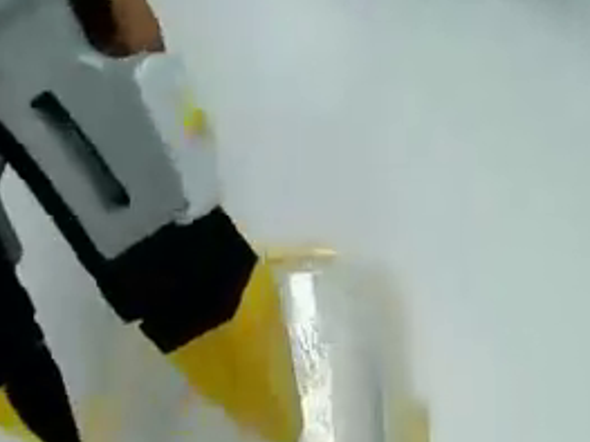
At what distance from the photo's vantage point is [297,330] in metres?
0.24

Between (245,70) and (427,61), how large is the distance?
0.15m

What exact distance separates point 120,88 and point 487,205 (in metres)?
0.26

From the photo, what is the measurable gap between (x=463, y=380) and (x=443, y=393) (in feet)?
0.04

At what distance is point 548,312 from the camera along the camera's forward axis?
0.787 feet

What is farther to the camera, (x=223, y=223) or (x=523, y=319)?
(x=523, y=319)

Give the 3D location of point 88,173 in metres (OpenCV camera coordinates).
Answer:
(-0.038, -0.010, 0.082)

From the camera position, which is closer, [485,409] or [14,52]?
[14,52]

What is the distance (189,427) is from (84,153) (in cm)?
17.7

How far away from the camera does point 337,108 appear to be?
0.35 meters

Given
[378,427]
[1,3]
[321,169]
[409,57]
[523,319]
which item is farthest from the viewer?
[409,57]

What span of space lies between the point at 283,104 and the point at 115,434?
25.6 cm

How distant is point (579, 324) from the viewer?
23.4 centimetres

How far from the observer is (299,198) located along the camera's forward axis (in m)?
0.30

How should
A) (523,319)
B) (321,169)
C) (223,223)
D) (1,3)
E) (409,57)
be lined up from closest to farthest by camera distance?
(1,3) < (223,223) < (523,319) < (321,169) < (409,57)

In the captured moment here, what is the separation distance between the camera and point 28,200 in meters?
0.32

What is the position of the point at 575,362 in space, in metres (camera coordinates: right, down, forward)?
(0.157, 0.073, 0.221)

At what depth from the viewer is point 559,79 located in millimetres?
370

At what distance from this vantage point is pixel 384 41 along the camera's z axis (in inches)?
15.83

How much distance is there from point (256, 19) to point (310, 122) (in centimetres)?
17.0

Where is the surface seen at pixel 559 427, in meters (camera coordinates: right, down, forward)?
(0.140, 0.102, 0.201)

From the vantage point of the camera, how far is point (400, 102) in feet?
1.14

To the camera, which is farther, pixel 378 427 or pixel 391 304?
pixel 391 304
